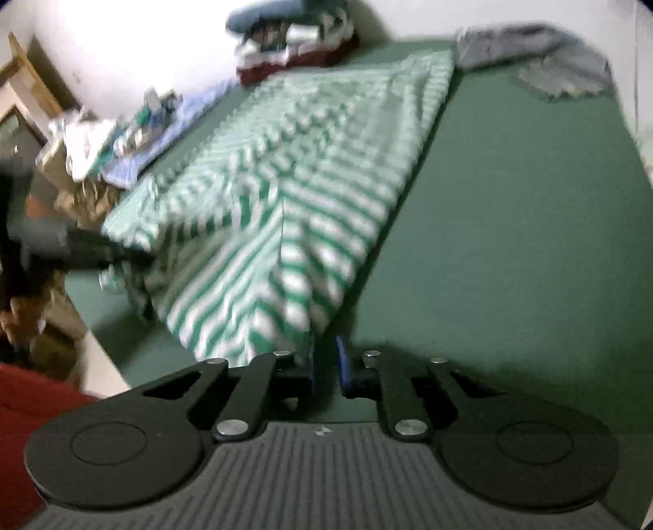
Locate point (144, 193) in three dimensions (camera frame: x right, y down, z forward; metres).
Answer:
(-0.313, -0.123, 0.456)

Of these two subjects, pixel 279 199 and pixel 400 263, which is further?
pixel 279 199

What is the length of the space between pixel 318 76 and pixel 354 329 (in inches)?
19.55

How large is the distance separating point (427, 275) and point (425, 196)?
0.256 feet

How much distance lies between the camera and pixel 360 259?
216 millimetres

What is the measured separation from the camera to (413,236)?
0.732ft

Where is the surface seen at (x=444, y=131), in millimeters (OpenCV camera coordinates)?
(132, -144, 288)

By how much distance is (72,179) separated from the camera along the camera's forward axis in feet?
3.302

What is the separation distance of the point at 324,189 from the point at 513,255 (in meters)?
0.163

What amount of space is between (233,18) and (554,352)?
0.770 meters

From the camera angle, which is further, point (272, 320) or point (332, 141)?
point (332, 141)

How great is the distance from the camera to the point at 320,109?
34.5 cm

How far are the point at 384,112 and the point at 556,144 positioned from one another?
0.637 ft

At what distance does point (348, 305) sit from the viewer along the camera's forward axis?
0.208m

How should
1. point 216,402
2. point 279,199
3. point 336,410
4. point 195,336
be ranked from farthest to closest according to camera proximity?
point 279,199 → point 195,336 → point 336,410 → point 216,402

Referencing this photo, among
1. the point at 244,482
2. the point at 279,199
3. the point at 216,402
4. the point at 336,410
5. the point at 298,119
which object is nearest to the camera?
the point at 244,482

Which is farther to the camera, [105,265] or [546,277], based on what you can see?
[105,265]

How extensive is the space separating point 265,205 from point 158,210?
8.89 inches

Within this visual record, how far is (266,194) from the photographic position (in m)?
0.286

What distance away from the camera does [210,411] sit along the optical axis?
2.75 inches

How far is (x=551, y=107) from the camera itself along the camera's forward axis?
0.260 metres

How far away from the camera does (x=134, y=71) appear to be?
3.096 feet

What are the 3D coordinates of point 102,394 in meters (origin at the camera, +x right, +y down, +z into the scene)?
(-1.224, 0.726, 1.241)
